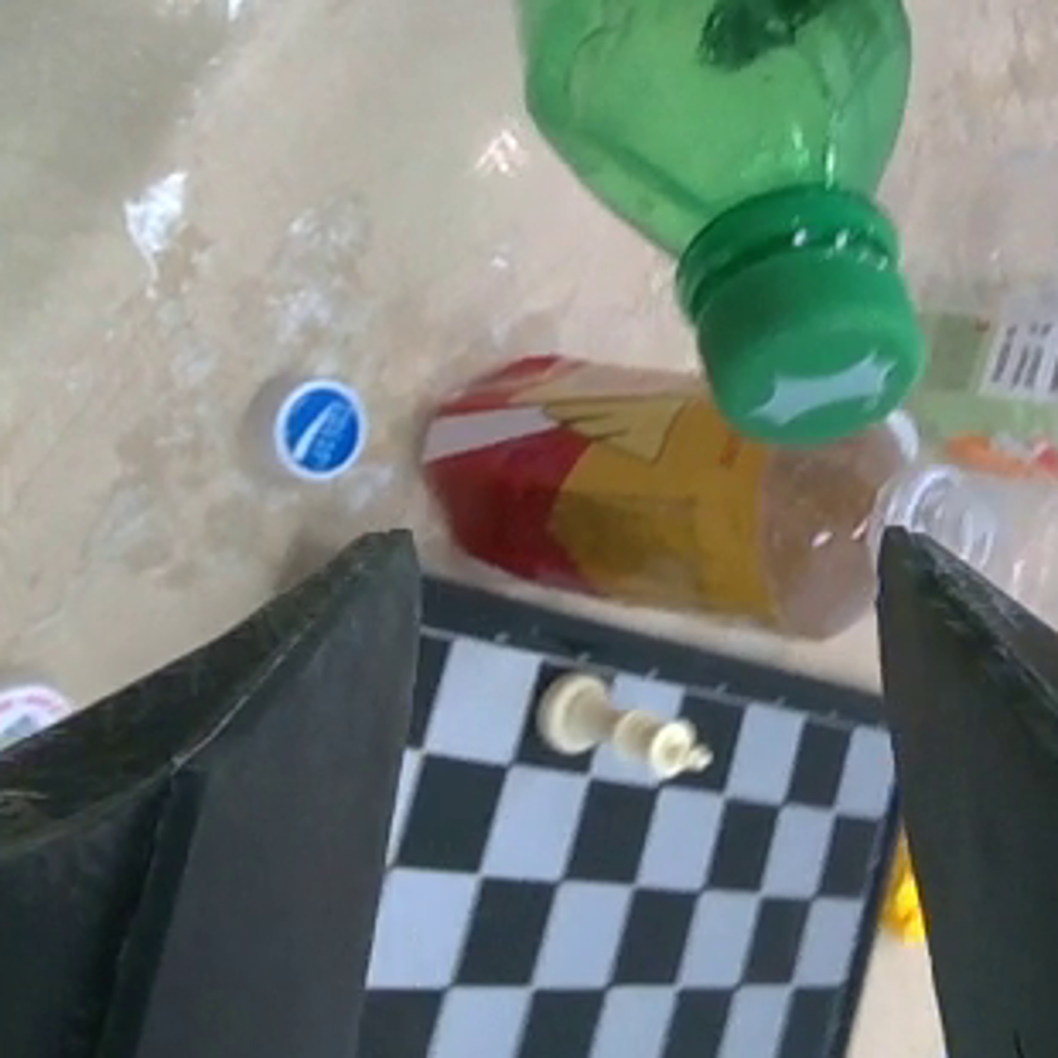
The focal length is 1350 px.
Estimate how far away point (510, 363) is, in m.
0.443
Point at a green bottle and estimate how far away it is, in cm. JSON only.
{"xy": [711, 15], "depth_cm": 19.1}
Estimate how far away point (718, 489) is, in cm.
33.3
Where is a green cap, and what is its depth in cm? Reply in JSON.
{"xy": [793, 295], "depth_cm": 17.2}
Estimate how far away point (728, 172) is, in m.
0.188
